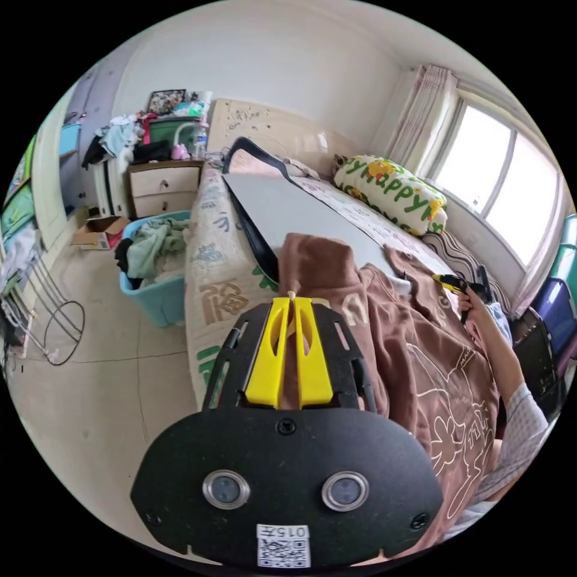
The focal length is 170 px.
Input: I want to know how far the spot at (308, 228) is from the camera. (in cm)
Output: 48.7cm
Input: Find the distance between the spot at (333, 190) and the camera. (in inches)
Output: 49.0in
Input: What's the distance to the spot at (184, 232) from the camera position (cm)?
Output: 64.2cm
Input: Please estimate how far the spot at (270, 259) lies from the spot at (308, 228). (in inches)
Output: 8.8in
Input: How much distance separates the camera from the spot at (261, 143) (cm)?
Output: 125.2cm
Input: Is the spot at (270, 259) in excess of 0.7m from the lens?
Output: no
